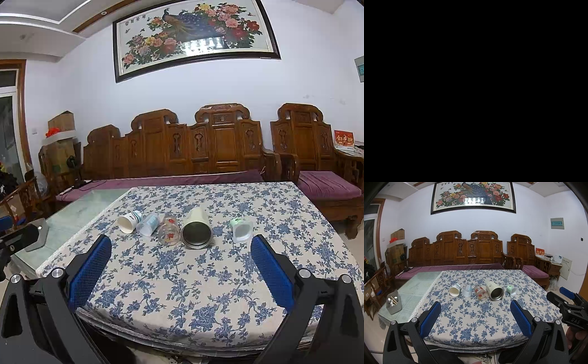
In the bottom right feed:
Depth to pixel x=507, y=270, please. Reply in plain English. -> About 100.3 cm.
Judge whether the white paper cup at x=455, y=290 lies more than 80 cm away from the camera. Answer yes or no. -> no
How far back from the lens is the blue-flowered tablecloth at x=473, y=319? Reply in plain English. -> Depth: 38.8 cm.
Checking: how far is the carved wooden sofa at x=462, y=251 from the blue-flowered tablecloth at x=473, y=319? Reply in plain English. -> That's roughly 140.7 cm.
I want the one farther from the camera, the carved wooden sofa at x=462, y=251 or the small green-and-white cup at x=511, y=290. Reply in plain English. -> The carved wooden sofa is the farther one.
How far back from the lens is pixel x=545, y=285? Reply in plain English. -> Approximately 116.7 cm.
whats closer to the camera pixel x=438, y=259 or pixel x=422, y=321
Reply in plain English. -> Pixel x=422, y=321 sits closer.
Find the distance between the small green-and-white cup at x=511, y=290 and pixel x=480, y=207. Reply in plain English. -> Estimated: 166.1 cm.
